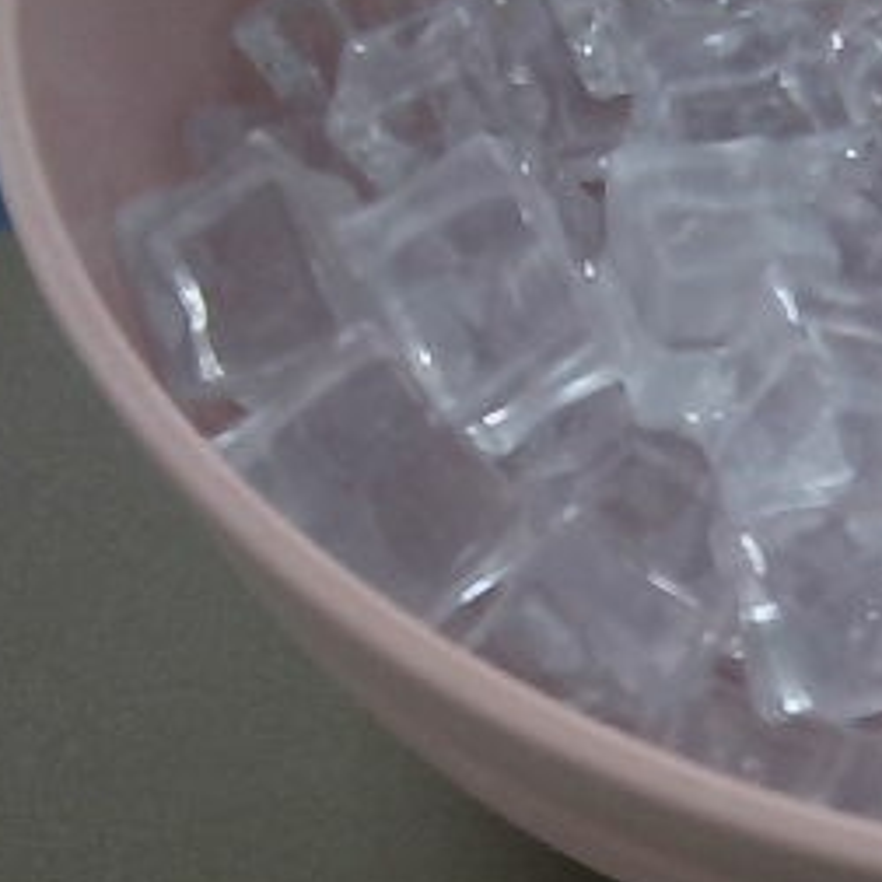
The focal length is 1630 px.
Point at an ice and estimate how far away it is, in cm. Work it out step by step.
Location: (351, 460)
Edge pixels: (294, 387), (478, 594)
Apparent size = sqrt((478 - 294)**2 + (594 - 387)**2) = 277 px
Real size ~ 2.6 cm
Distance = focal length * real size / apparent size = 1630 * 2.6 / 277 = 15.3 cm
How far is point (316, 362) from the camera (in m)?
0.159
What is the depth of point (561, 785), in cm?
12.4
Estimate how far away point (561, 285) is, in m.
0.175
